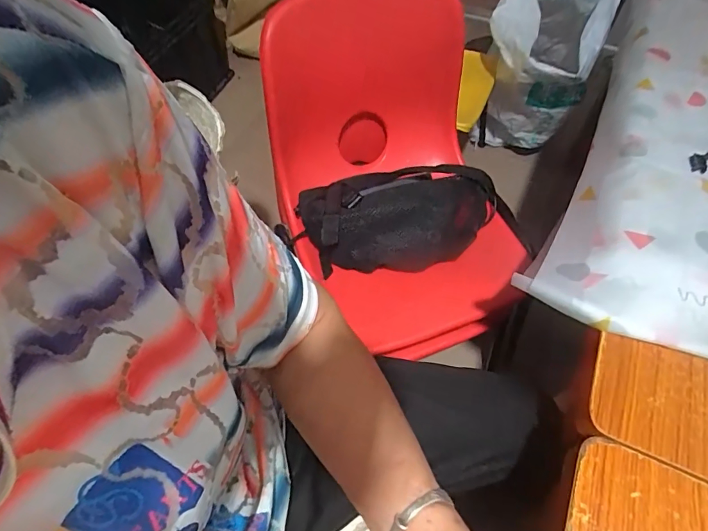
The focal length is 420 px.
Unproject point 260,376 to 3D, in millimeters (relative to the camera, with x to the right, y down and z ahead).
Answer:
(-90, 107, 403)

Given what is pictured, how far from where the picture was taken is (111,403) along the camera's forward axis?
0.627 feet

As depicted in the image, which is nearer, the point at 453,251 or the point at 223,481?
the point at 223,481

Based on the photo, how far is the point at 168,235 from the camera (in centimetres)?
19.1

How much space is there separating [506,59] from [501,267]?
54.6cm

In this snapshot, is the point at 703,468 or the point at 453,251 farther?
the point at 453,251

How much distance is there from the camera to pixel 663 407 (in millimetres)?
338

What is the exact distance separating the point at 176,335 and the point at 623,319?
366 mm

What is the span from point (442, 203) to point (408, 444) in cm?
40.2

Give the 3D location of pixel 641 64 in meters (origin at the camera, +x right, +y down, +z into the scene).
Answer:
(0.427, -0.298, 0.619)

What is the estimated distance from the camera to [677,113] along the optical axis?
1.795 feet

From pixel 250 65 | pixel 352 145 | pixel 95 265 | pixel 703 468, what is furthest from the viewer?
pixel 250 65

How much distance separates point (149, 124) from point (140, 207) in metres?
0.035

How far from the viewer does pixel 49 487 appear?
0.596 ft

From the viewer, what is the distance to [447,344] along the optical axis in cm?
69.3

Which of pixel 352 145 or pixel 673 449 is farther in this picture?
pixel 352 145

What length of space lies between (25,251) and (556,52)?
1.390m

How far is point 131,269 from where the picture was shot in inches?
6.74

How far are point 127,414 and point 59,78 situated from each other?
0.479 feet

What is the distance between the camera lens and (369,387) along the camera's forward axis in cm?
29.4

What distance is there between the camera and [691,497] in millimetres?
301

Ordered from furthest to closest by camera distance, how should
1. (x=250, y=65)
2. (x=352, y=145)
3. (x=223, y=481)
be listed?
(x=250, y=65), (x=352, y=145), (x=223, y=481)

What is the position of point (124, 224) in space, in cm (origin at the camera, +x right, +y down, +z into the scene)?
(-9.5, -1.7, 17.2)
